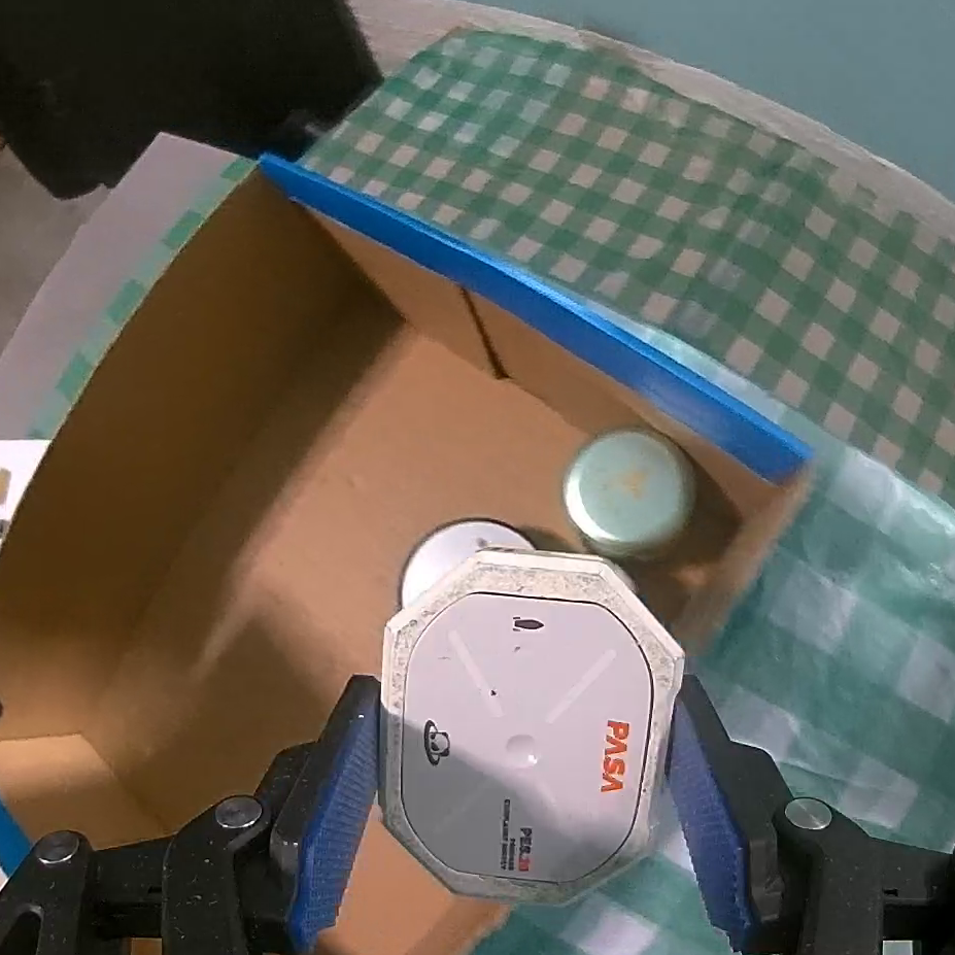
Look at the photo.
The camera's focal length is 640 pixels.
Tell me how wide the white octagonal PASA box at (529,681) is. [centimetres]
4.9 cm.
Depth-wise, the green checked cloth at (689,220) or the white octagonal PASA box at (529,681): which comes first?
The white octagonal PASA box.
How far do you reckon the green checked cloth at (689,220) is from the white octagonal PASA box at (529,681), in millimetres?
685 mm.
